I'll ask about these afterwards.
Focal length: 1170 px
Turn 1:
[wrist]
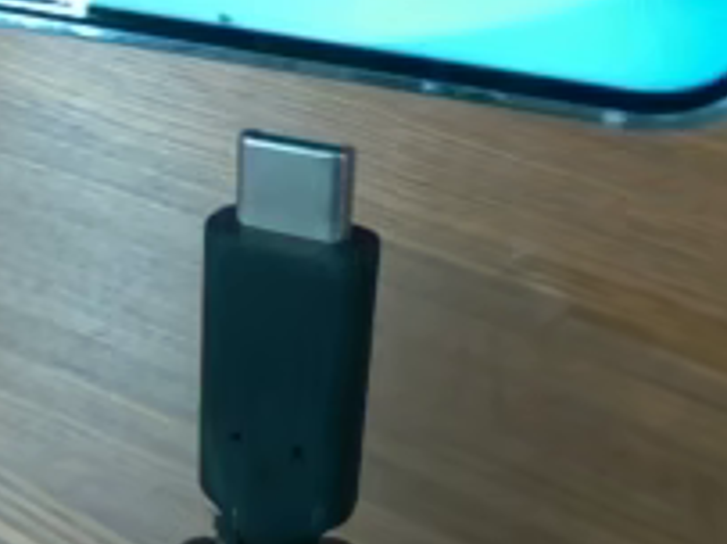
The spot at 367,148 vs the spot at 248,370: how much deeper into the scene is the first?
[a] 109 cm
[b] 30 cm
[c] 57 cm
b
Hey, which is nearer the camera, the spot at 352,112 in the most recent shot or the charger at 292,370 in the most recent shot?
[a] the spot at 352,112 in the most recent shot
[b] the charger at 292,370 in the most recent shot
b
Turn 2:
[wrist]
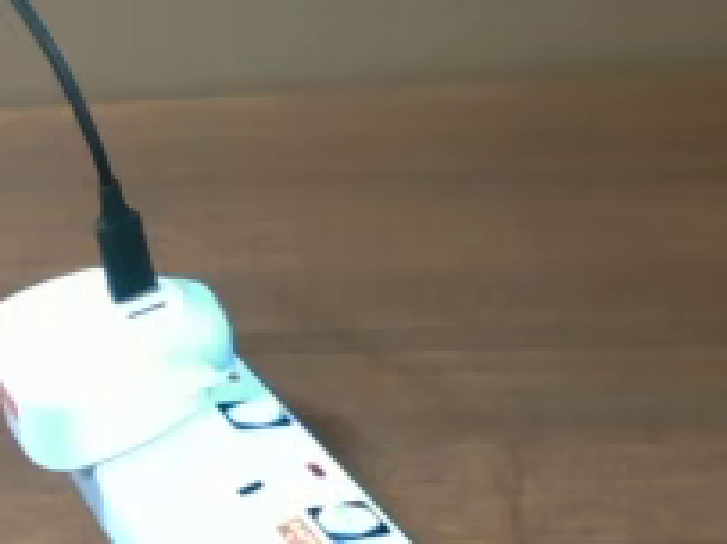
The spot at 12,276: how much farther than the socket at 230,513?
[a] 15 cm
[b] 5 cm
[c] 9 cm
a
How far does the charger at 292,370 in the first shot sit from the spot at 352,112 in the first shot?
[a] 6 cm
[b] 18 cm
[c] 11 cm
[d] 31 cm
d
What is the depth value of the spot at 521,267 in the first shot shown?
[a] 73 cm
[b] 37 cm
b
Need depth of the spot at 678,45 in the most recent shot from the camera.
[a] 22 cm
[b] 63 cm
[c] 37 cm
b
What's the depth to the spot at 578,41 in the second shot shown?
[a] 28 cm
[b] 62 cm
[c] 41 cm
b
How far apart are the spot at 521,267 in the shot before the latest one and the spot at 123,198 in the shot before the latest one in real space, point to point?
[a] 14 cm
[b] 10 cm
a
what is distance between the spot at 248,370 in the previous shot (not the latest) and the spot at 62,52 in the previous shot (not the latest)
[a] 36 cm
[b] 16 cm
a
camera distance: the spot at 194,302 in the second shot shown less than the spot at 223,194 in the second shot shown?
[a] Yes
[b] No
a
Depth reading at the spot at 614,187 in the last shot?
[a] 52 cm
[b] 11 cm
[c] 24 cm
a
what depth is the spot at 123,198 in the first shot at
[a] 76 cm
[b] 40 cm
b
